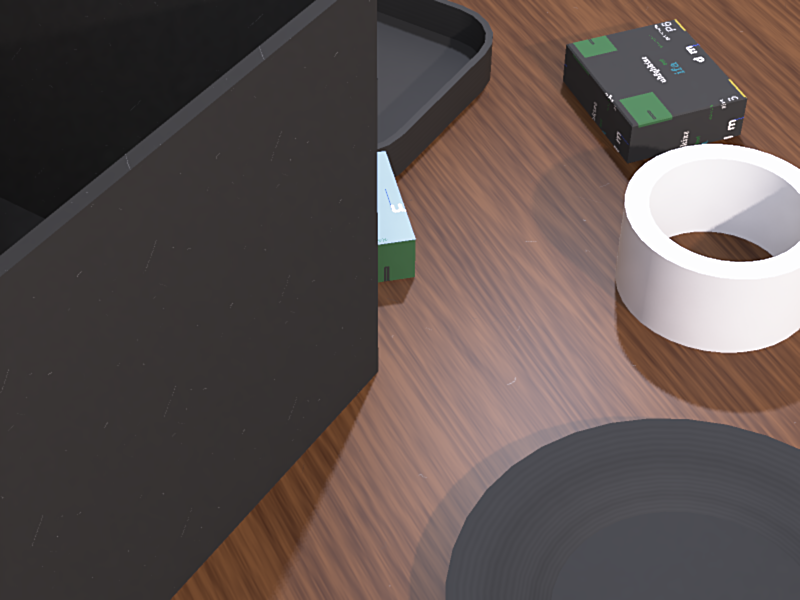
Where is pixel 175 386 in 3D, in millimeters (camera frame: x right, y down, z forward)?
(-83, 32, 596)

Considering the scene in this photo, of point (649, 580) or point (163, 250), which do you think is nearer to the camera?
point (163, 250)

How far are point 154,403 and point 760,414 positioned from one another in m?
0.30

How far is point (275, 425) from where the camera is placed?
26.87 inches

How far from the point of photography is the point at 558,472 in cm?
69.4

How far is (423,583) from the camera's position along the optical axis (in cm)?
66.8

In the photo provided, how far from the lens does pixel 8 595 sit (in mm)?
553

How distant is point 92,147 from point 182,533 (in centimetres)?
21.3

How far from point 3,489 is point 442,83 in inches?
18.01

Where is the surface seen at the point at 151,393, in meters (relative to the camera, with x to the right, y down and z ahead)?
(-0.090, 0.034, 0.583)

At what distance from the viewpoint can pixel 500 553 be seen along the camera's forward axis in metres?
0.66

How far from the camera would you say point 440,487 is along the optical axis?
705 millimetres

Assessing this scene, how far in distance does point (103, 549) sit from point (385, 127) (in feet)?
1.18

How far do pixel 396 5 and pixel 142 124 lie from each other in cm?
26.8

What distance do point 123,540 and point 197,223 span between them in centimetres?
13.0

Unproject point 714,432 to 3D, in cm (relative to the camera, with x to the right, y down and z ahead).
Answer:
(13.9, 5.8, 70.9)

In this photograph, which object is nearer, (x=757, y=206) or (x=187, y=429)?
(x=187, y=429)

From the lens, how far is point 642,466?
70.0 cm

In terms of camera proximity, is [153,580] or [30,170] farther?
[30,170]

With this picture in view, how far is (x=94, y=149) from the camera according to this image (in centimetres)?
76.6

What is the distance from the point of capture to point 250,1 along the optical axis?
0.64 metres

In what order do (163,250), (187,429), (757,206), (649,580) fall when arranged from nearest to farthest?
(163,250) < (187,429) < (649,580) < (757,206)

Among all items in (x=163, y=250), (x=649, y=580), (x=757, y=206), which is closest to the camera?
(x=163, y=250)
